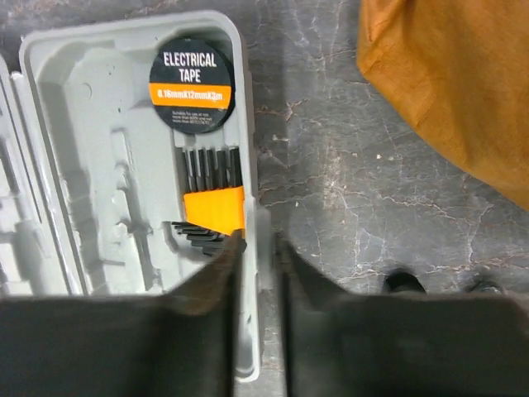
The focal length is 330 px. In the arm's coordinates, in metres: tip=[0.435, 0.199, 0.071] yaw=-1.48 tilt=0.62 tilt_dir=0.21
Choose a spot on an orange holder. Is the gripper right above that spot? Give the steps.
Orange holder: pixel (213, 206)
Going straight down, the gripper lands at: (266, 204)
Gap right in the picture ≈ -0.025 m
Gap up in the picture ≈ 0.007 m
Picture right, in the arm's axes = (cos(yaw), sin(yaw)) = (cos(-1.48), sin(-1.48)) = (0.091, -0.996)
Picture up, in the arm's axes = (-sin(yaw), cos(yaw)) = (0.996, 0.091)
Move = gap right × picture right + gap up × picture up = -0.025 × (0.091, -0.996) + 0.007 × (0.996, 0.091) = (0.005, 0.026) m
New position = tip + move = (0.435, 0.199) + (0.005, 0.026) = (0.440, 0.225) m
Distance to move = √(0.005² + 0.026²) = 0.026 m
Lined up (within 0.02 m)? 0.026 ≥ 0.02, so no
